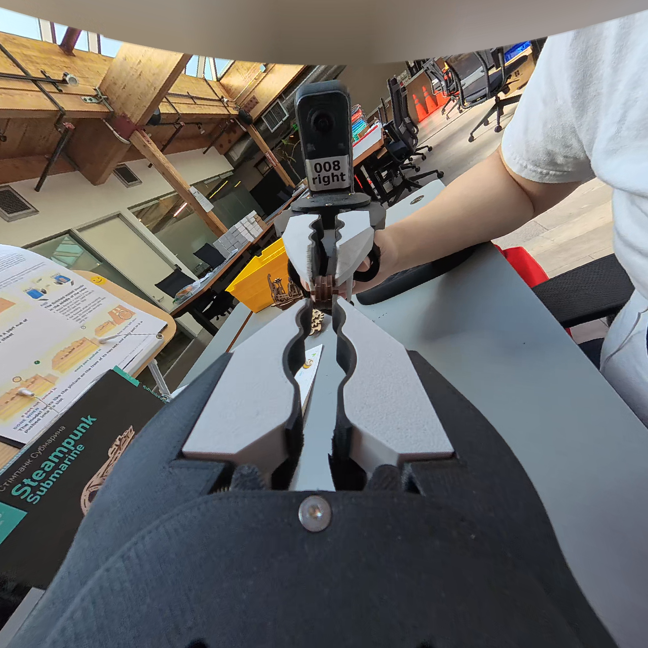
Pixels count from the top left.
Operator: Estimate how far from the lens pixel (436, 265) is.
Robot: 14.3 inches
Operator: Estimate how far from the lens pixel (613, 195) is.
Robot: 8.2 inches
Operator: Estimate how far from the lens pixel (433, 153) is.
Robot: 162.1 inches
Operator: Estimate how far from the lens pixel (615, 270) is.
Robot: 13.7 inches
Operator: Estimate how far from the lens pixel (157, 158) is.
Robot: 166.9 inches
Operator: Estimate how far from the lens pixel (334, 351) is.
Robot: 15.3 inches
